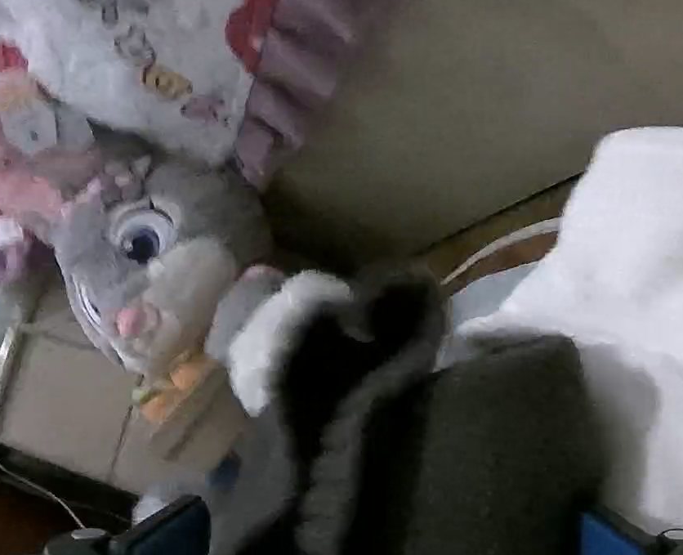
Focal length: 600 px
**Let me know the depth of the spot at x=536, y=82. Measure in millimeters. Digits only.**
303

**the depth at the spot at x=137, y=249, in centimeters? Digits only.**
49.3

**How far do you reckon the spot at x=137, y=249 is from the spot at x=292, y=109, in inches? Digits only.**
7.2

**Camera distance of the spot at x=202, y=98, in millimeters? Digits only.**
433

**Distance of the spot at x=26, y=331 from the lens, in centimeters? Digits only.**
60.8

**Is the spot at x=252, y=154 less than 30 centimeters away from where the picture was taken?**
No.

